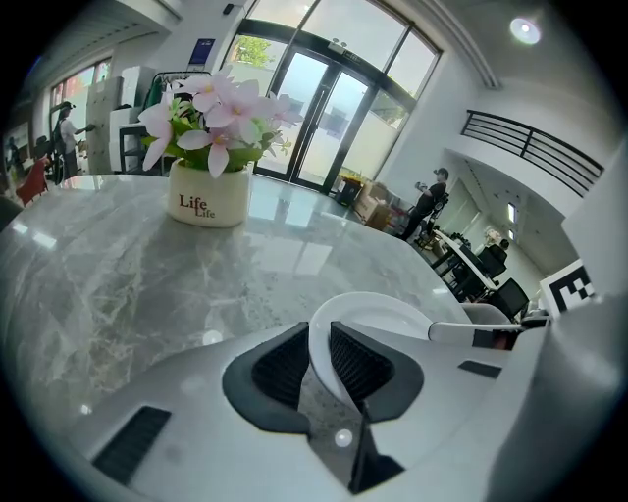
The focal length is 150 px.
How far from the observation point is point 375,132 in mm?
2387

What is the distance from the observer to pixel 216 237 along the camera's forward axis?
17.2 centimetres

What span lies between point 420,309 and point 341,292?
0.17 metres

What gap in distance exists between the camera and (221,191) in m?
0.16

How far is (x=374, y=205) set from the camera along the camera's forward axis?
242.3 cm

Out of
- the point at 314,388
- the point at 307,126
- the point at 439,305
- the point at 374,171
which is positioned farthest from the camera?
the point at 374,171

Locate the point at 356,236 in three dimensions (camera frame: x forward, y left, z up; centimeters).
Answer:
(33.6, -9.3, 3.3)

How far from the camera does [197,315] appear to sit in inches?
3.99

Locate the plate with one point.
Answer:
[379, 320]

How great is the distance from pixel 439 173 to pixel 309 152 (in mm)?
2330

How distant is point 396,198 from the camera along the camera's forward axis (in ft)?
8.88

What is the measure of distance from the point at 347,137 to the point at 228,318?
317.9 cm

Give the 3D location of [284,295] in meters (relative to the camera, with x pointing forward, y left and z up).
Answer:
(0.154, 0.035, -0.048)

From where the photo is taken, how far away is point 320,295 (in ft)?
0.57

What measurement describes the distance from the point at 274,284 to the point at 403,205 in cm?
346.5

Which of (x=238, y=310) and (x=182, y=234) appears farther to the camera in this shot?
(x=182, y=234)

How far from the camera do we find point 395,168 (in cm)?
266.3

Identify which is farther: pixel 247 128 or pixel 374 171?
pixel 374 171
